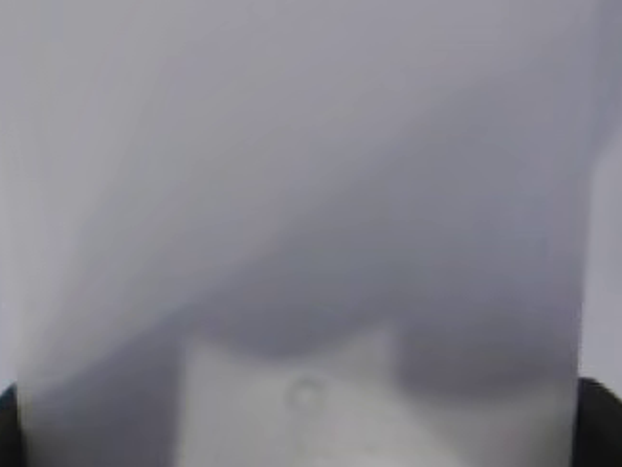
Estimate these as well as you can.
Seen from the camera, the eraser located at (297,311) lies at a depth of 9.9cm.
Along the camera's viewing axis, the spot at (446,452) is 10.6cm out.
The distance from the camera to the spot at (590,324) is 21.6cm.
